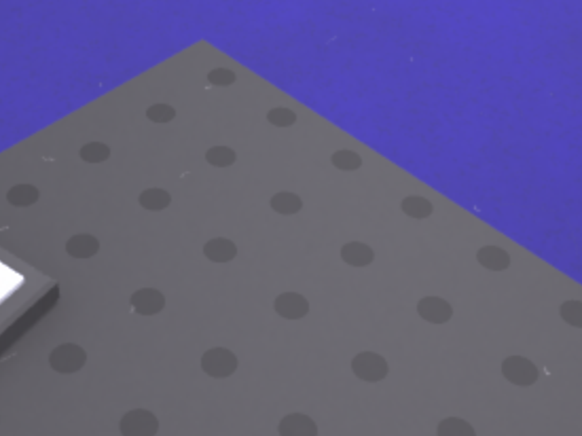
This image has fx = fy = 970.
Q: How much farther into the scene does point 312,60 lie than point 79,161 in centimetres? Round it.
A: 7
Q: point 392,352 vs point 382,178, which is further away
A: point 382,178
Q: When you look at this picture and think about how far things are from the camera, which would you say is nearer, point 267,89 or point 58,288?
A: point 58,288
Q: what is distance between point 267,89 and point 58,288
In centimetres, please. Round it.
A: 17
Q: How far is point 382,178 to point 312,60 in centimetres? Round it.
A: 10
